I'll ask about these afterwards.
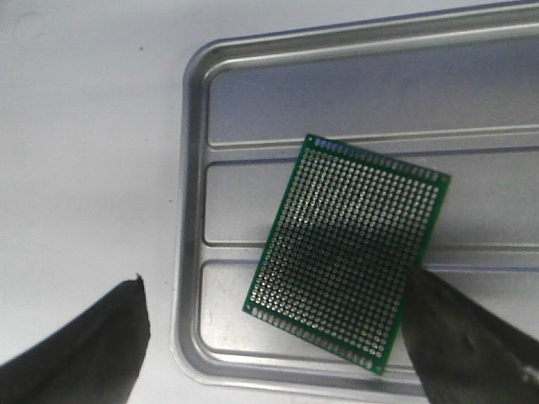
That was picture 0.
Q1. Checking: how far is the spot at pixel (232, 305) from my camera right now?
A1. 17.9 cm

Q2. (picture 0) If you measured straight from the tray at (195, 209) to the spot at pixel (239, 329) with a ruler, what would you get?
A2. 5.6 cm

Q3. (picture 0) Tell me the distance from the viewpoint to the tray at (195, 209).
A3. 18.9 cm

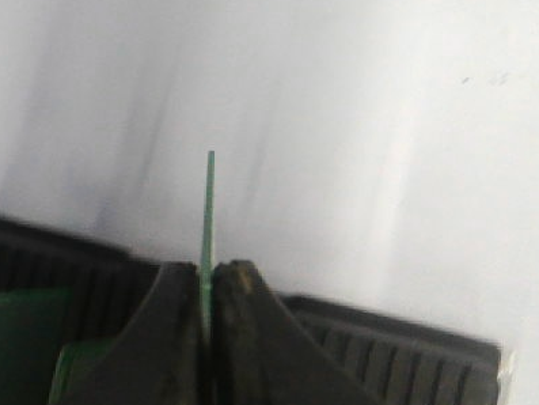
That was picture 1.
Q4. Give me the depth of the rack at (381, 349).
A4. 28.9 cm

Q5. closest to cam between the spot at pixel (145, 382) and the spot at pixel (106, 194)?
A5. The spot at pixel (145, 382)

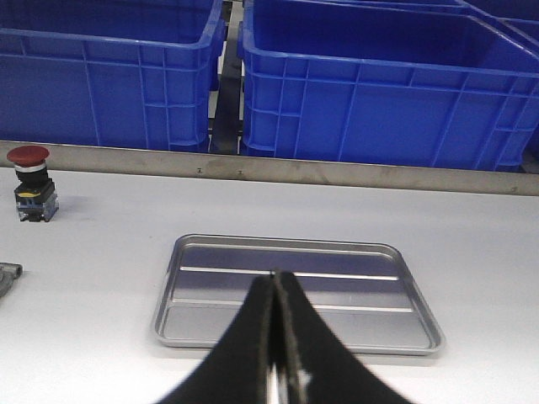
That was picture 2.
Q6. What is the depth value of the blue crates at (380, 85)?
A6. 52.8 cm

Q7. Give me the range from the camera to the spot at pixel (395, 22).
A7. 78.3 cm

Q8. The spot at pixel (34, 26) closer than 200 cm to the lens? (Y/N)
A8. Y

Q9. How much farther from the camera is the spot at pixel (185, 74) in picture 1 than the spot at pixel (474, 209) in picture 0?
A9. 18.2 cm

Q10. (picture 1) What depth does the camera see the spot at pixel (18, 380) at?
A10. 27.6 cm

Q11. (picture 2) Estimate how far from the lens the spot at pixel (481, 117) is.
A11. 56.0 cm

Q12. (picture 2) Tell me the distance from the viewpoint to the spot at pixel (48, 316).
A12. 34.1 cm

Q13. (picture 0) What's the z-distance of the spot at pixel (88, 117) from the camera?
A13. 21.7 cm

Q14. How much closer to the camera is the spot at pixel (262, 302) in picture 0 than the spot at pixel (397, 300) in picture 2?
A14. 22.0 cm

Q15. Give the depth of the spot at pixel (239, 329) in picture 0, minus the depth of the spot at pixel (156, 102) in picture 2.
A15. -36.1 cm

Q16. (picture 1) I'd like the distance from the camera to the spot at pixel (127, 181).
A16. 33.8 cm

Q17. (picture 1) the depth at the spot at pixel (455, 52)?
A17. 33.4 cm

